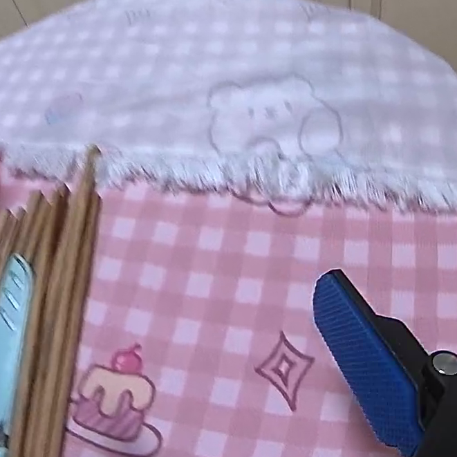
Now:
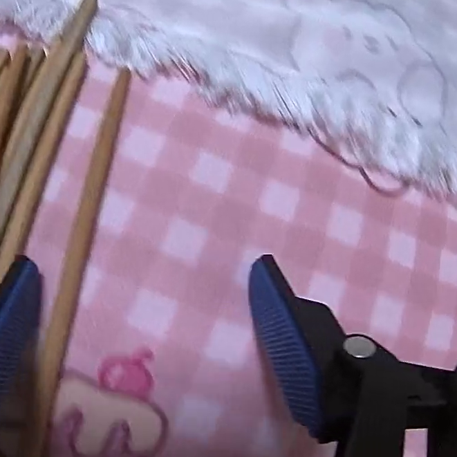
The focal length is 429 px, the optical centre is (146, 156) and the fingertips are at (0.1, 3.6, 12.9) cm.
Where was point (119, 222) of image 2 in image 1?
[114, 274]
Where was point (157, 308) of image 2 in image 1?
[141, 318]
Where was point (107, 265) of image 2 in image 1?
[110, 299]
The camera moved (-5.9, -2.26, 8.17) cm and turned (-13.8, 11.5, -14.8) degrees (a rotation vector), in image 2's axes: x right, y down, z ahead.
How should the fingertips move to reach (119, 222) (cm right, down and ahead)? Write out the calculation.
Match in image 1: (114, 274)
Lens distortion: small
Corrected for the turn = (114, 274) rotated by (13.8, -11.5, 14.8) degrees = (12, 148)
Disparity in x = 12 − 119 = -107 px
Pixels from centre = 12 − 146 = -134 px
Depth = (focal length × move right − pixels from centre × move ahead) / disparity = (429 × (-5.9) − (-134) × 8.17) / (-107) = (-2531.1 − (-1094.78)) / (-107) = -1436.32 / (-107) = 13.4 cm
Right of the camera = (x − centre x) × depth / focal length = (119 − 146) × 13.4 / 429 = -0.8 cm
Down from the camera = (y − centre y) × depth / focal length = (222 − 156) × 13.4 / 429 = 2.1 cm
From the fingertips = (right, down, depth) − fingertips = (-0.8, 2.1, 13.4) − (0.1, 3.6, 12.9) = (-0.9, -1.5, 0.5) cm
Would closing now pinch that exact spot? maybe
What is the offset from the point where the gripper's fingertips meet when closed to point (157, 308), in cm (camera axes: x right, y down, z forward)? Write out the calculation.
Match in image 1: (141, 318)
Lens distortion: small
Corrected for the turn = (141, 318) rotated by (13.8, -11.5, 14.8) degrees = (29, 194)
Disparity in x = 29 − 157 = -128 px
Pixels from centre = 29 − 146 = -117 px
Depth = (focal length × move right − pixels from centre × move ahead) / disparity = (429 × (-5.9) − (-117) × 8.17) / (-128) = (-2531.1 − (-955.89)) / (-128) = -1575.21 / (-128) = 12.3 cm
Right of the camera ≈ 0.3 cm
Down from the camera ≈ 4.6 cm
From the fingertips = (right, down, depth) − fingertips = (0.3, 4.6, 12.3) − (0.1, 3.6, 12.9) = (0.2, 1.0, -0.6) cm
Would closing now pinch that exact spot? yes
